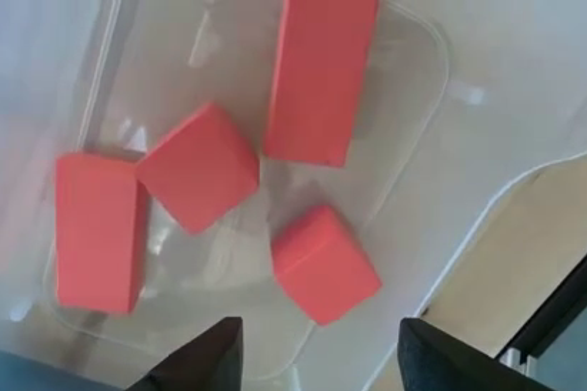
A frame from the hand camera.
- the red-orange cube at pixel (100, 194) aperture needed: 0.032 m.
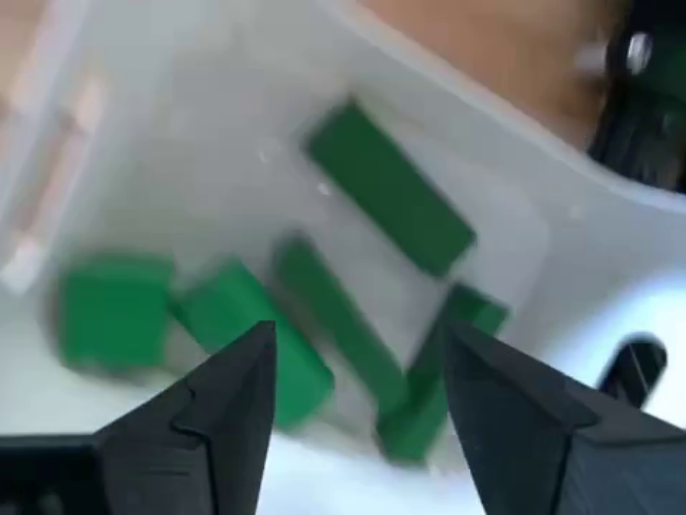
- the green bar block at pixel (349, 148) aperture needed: 0.026 m.
